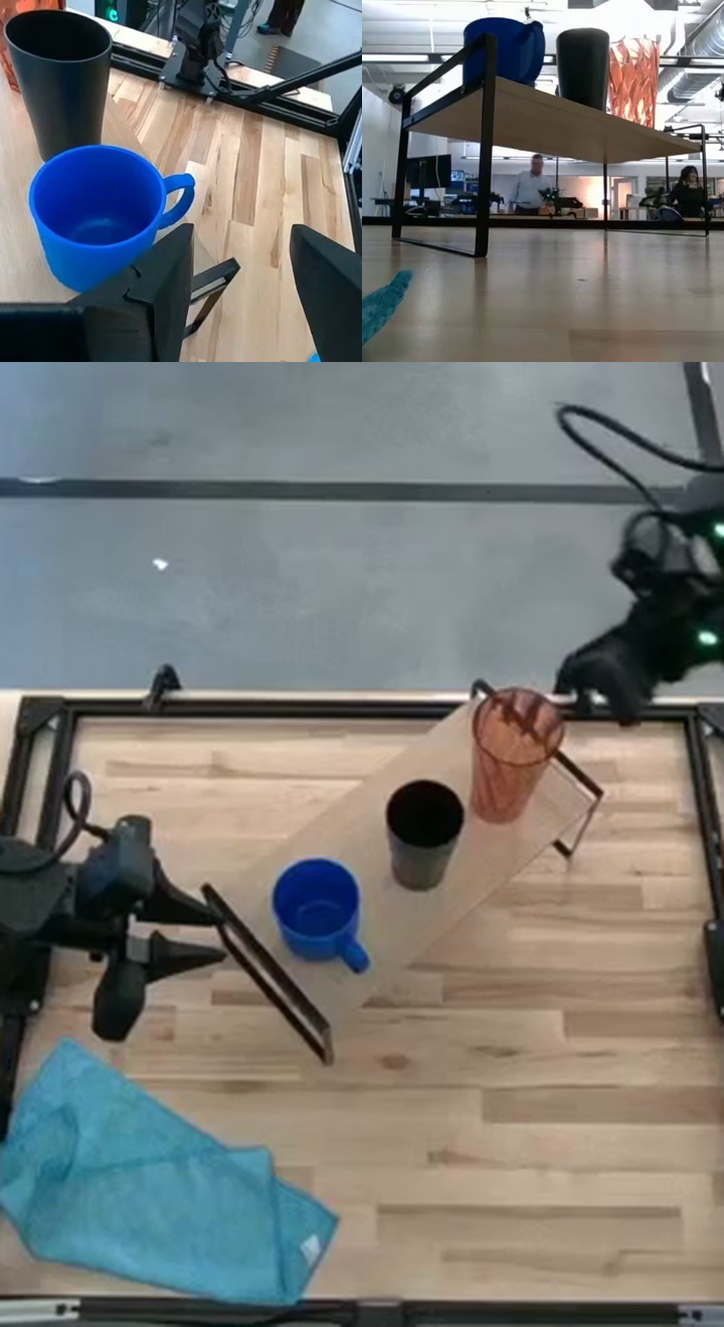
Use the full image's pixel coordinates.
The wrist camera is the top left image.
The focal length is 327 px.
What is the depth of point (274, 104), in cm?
75.4
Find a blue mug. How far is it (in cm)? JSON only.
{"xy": [100, 215], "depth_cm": 28.1}
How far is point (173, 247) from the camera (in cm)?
8.6
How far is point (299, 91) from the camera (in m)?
0.840
